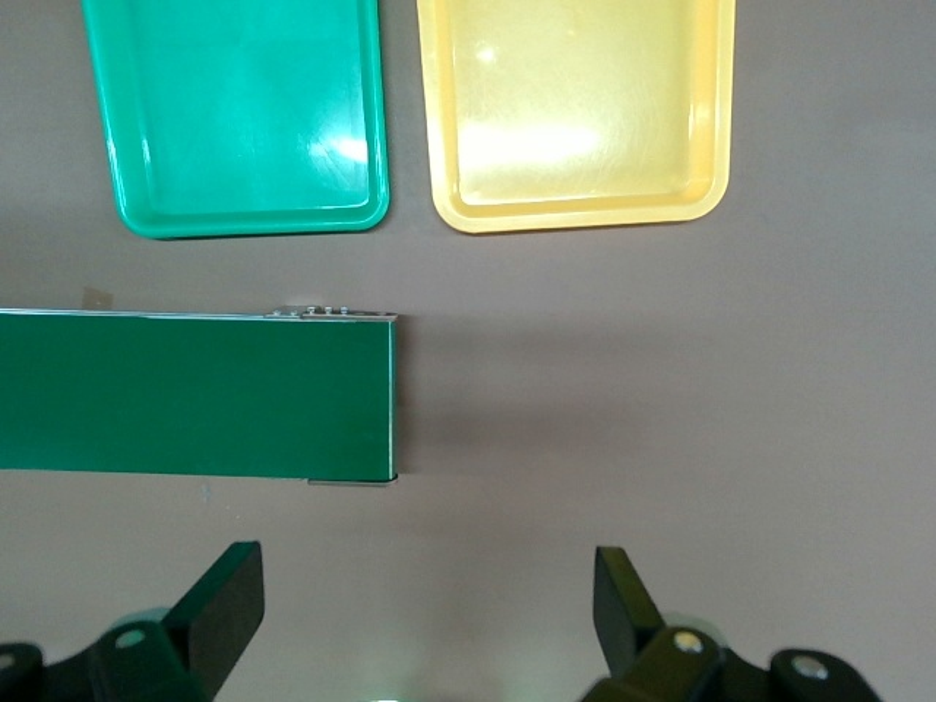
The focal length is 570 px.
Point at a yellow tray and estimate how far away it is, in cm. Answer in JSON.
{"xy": [579, 113], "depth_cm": 51.4}
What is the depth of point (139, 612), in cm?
63.5
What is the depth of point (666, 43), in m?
0.499
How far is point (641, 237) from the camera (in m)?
0.538
